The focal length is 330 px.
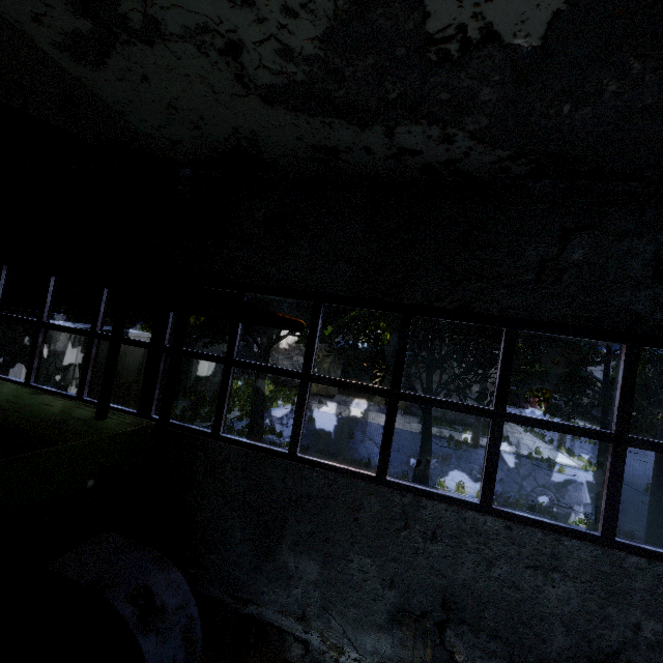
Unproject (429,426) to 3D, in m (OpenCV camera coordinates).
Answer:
(2.99, 2.89, 10.11)

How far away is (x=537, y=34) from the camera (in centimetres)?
248

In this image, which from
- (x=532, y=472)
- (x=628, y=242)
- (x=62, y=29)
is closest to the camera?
(x=62, y=29)

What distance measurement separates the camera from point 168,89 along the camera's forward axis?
12.3 ft

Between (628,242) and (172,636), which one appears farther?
(628,242)

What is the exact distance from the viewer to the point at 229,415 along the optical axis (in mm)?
17016

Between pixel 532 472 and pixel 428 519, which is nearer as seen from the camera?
pixel 428 519

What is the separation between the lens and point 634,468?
20.6 metres

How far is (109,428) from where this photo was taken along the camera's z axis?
381 cm

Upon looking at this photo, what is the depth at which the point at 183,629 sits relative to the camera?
3.10 m

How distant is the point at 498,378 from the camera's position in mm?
4230

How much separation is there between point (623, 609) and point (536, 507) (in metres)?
8.83

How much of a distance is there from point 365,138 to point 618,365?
411 cm

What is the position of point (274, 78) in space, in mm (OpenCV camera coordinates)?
(-577, -2541, 3326)

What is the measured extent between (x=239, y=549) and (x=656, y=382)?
32.0 ft

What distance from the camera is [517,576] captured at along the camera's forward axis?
397cm

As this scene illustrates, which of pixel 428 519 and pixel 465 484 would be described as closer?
pixel 428 519

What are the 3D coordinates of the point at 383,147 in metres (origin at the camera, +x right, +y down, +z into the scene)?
(0.65, -2.30, 4.14)

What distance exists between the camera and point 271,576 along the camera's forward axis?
186 inches

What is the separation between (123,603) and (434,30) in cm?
536

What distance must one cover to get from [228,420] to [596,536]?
1468 cm

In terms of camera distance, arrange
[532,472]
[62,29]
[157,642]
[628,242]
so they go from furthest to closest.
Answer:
[532,472]
[628,242]
[62,29]
[157,642]

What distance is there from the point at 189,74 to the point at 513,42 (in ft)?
10.1
